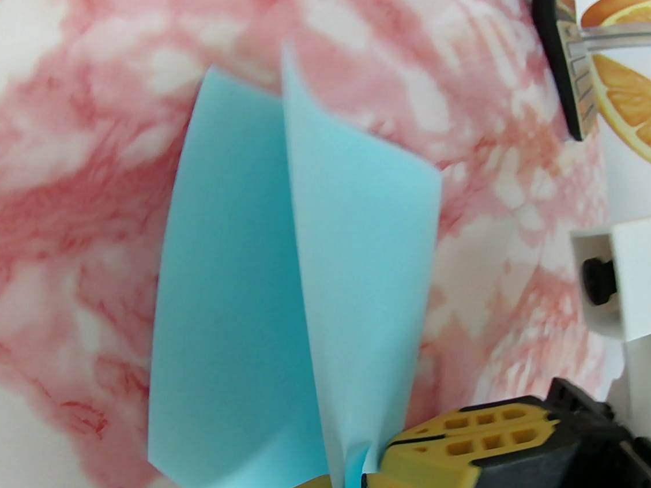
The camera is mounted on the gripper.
gripper too close to the blue paper at <234, 424>. which way should it move sideways, left or right? Answer: Right
Right or left — which way should the gripper go to back away from the partly light-blue paper at <242, 395>? Answer: Right
